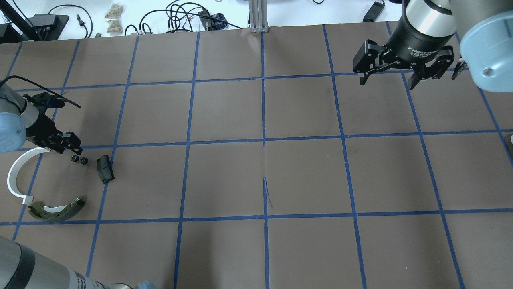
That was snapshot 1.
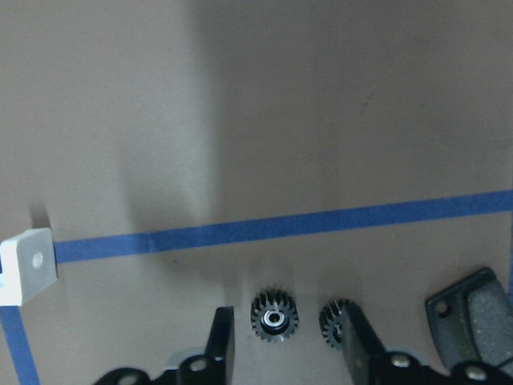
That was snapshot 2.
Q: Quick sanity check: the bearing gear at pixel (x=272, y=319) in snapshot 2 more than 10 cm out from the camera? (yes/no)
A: Yes
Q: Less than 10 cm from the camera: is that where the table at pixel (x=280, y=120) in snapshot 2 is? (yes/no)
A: No
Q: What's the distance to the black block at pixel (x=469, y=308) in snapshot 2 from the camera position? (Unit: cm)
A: 17.1
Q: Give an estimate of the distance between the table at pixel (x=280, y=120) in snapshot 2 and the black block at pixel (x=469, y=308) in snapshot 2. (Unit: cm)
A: 12.2
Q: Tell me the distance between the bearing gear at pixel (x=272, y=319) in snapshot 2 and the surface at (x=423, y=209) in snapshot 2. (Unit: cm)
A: 8.5
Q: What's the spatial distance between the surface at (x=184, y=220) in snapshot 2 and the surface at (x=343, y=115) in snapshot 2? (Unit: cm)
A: 8.3
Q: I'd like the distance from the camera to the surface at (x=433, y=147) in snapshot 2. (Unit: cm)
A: 16.2
